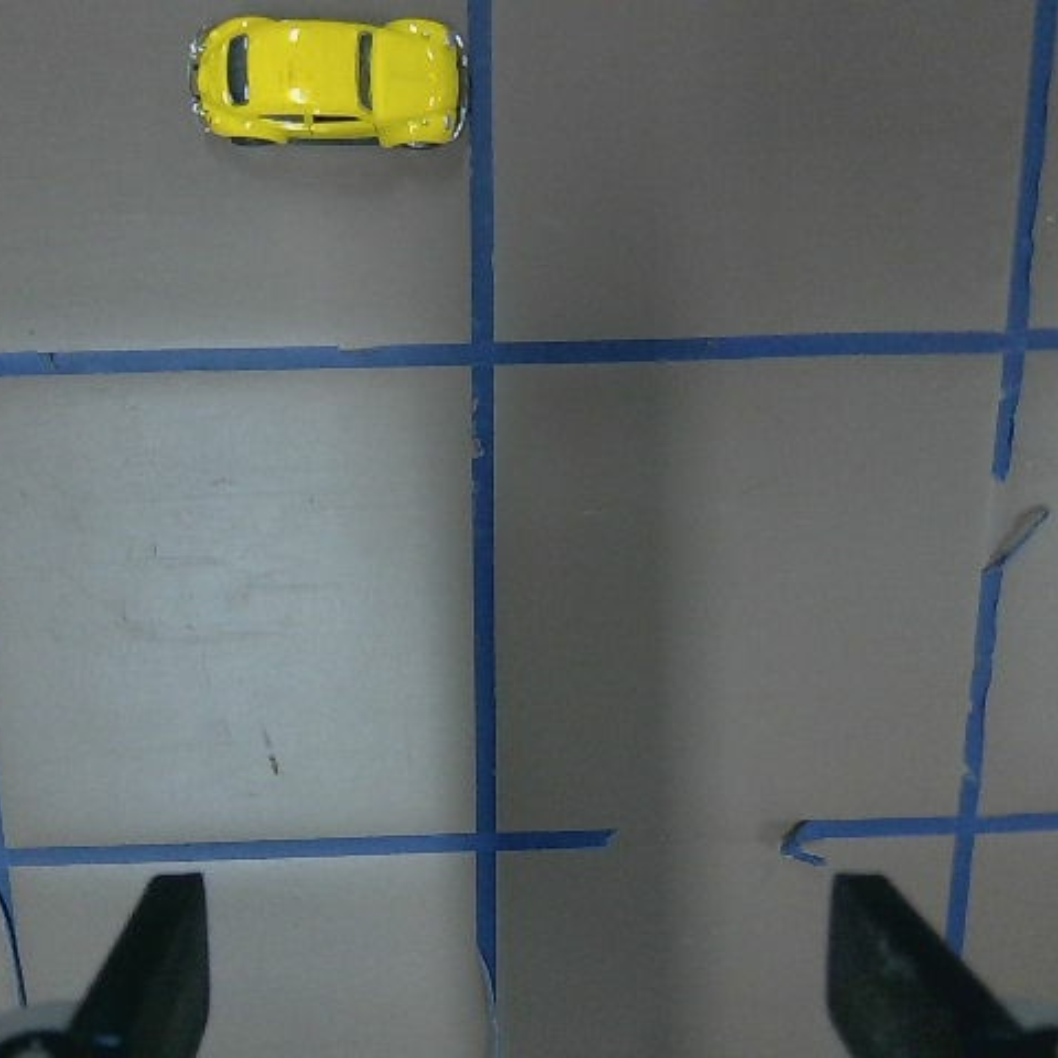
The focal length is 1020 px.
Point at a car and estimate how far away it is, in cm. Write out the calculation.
Location: (272, 78)
Edges: (190, 79), (467, 83)
Apparent size = sqrt((467 - 190)^2 + (83 - 79)^2) = 277 px
Actual size ≈ 11.4 cm
Distance from the camera = focal length * actual size / apparent size = 1020 * 11.4 / 277 = 42.0 cm
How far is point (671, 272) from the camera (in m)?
0.454
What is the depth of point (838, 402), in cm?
46.8
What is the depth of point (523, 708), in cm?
49.6
